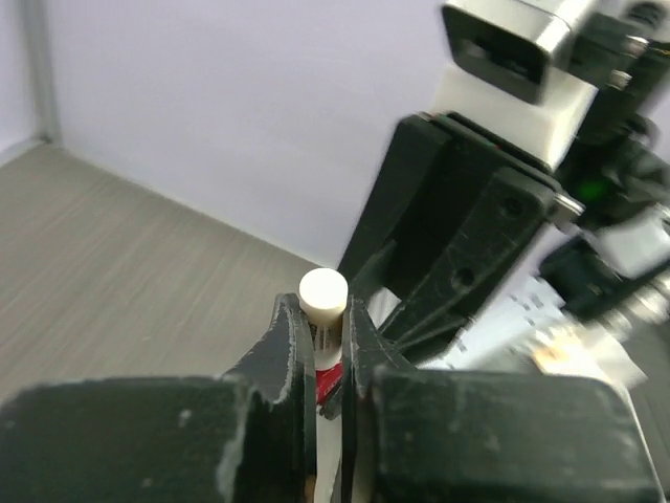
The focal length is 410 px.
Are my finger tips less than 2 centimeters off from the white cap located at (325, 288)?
no
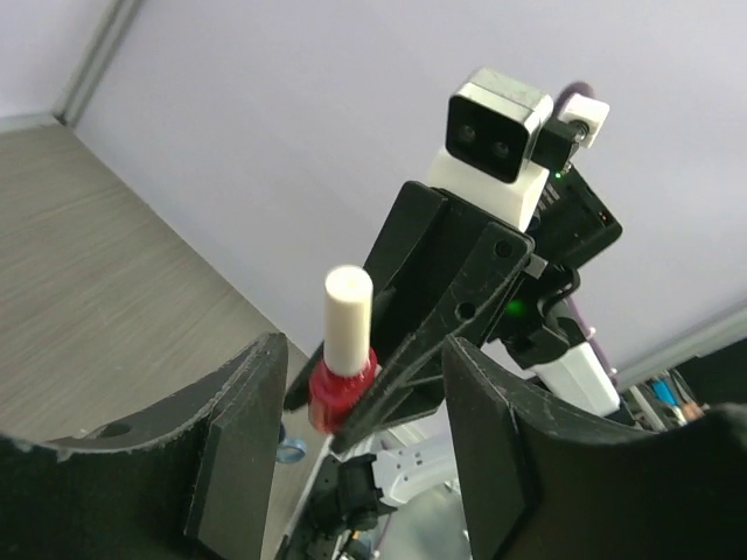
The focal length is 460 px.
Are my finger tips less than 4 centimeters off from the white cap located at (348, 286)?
yes
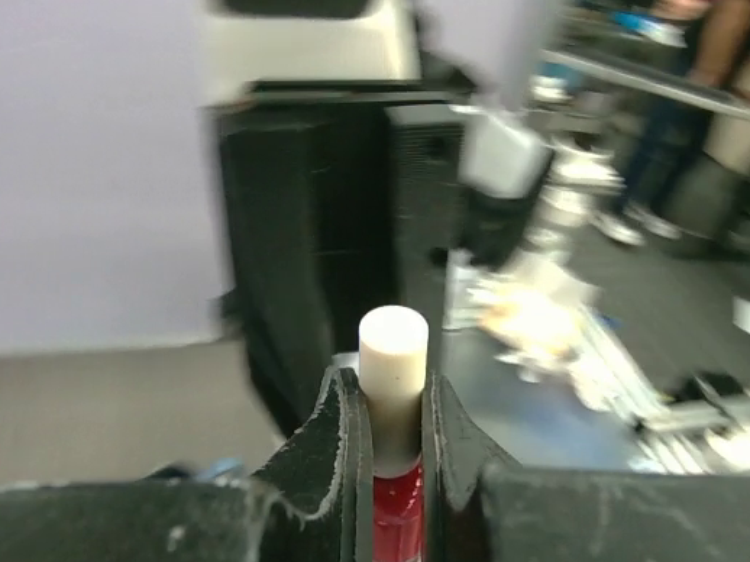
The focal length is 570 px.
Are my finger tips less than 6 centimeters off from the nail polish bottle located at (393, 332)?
yes
